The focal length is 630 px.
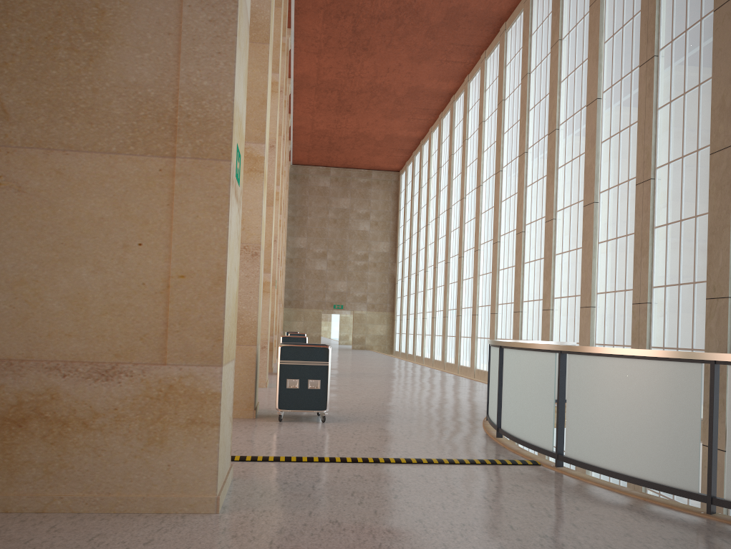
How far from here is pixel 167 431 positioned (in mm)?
6175

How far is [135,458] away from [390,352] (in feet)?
181

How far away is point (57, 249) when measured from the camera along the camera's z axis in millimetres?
6231

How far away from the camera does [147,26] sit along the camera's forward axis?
6517 millimetres

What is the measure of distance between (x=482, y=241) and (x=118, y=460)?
97.1 feet

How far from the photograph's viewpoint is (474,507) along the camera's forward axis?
6701 mm

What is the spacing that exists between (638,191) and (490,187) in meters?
14.9

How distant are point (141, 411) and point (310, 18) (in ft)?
98.4

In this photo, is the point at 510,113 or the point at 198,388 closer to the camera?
the point at 198,388

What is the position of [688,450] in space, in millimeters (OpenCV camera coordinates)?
(3633, 1976, 7012)

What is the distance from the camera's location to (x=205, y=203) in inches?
252

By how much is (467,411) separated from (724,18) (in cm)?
1117

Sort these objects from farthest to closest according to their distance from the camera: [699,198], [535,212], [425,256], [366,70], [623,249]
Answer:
[425,256]
[366,70]
[535,212]
[623,249]
[699,198]

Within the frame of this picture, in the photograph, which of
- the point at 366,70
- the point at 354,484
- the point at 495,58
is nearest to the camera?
the point at 354,484

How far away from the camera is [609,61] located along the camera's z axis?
2134cm

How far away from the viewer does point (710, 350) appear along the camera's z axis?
14950mm

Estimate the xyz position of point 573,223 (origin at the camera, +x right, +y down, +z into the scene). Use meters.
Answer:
(7.56, -1.85, 23.25)

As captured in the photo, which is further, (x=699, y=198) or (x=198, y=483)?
(x=699, y=198)

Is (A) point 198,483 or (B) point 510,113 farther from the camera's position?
(B) point 510,113

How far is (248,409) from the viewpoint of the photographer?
12687 mm

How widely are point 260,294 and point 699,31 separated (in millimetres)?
12987

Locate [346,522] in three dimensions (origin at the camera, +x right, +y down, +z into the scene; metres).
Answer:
(-0.18, 2.41, 6.02)

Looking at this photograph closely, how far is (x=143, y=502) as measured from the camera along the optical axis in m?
6.06
